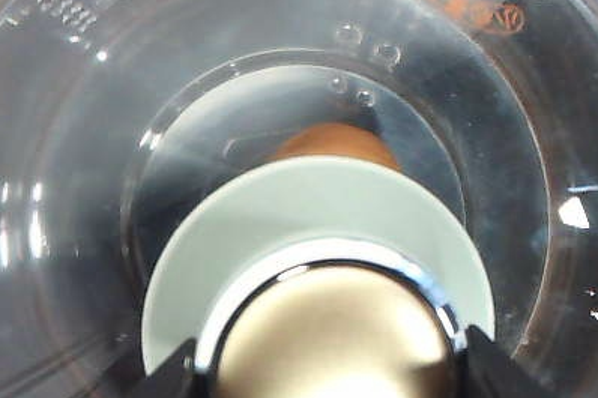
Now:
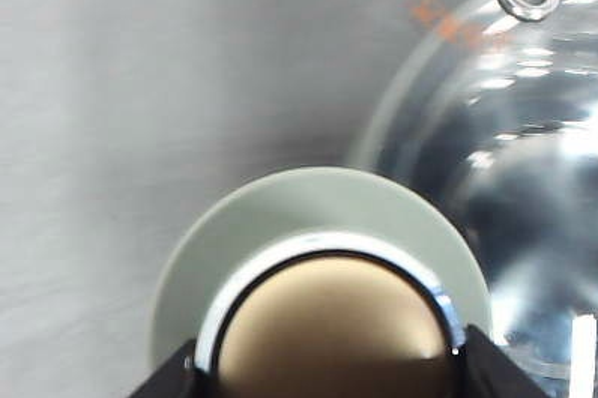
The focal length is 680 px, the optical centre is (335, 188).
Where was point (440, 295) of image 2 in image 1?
moved
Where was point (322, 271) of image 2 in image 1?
moved
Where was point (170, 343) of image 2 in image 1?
moved
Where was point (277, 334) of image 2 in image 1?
moved
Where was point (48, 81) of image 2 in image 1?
out of view
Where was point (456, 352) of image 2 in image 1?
on the gripper
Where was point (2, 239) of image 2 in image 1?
out of view
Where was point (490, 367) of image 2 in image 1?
on the gripper
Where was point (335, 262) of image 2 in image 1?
moved
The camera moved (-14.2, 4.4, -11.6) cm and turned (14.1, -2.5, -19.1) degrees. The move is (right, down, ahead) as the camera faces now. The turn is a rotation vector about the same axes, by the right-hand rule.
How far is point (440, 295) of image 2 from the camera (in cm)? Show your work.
Same point in image 1: it moved, so can't triangulate
Estimated depth ≈ 11.0 cm
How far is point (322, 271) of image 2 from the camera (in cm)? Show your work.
Same point in image 1: it moved, so can't triangulate
Estimated depth ≈ 10.9 cm
